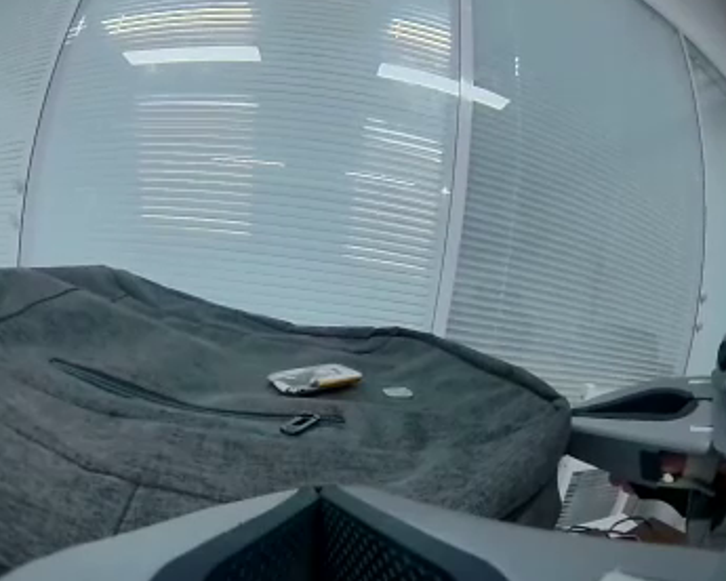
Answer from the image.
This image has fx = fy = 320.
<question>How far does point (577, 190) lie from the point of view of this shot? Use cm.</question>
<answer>~83.5 centimetres.</answer>
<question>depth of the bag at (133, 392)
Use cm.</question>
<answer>~13.2 centimetres.</answer>
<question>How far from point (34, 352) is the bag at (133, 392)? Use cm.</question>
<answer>~5.8 centimetres.</answer>
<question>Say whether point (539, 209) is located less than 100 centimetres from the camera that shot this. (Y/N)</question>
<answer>Y.</answer>
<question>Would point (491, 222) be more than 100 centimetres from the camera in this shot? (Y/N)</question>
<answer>N.</answer>
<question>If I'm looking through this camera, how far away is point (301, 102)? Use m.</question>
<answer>~0.701 metres.</answer>
